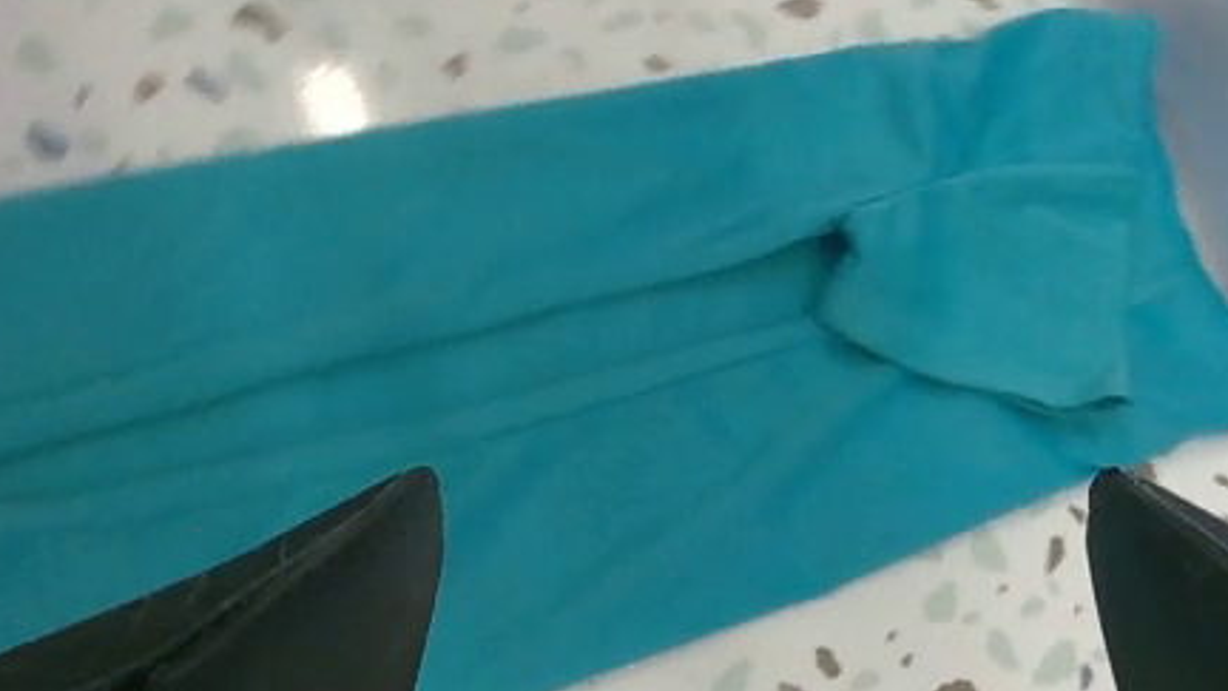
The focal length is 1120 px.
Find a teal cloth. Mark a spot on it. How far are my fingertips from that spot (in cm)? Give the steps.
Where the fingertips would meet: pixel (759, 502), depth ≈ 14.9 cm
Teal cloth: pixel (720, 342), depth ≈ 46.1 cm
Ahead = object depth - fingertip depth = 46.1 - 14.9 = 31.2 cm
Right of the fingertips ≈ -1.9 cm
Down from the fingertips ≈ -2.8 cm
Straight-line distance = √(ahead² + right² + down²) = √(31.2² + (-1.9)² + (-2.8)²) = 31.4 cm
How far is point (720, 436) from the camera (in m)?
0.452
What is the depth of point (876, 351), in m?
0.471
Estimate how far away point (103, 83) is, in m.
0.408
